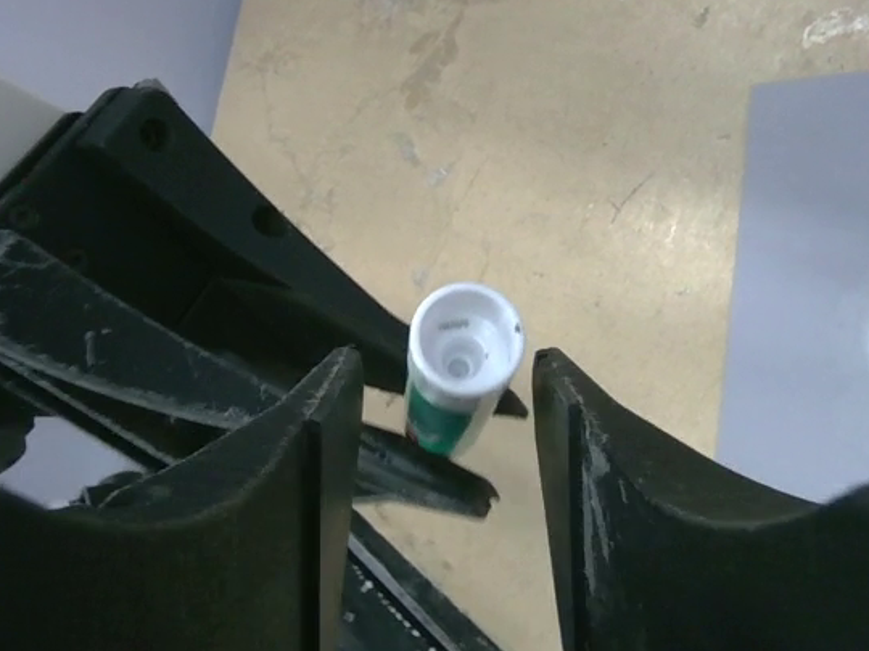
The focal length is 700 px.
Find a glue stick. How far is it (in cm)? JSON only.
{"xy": [464, 327], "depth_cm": 12.0}
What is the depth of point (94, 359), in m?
0.147
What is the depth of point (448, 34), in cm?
47.1
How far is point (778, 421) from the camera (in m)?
0.310
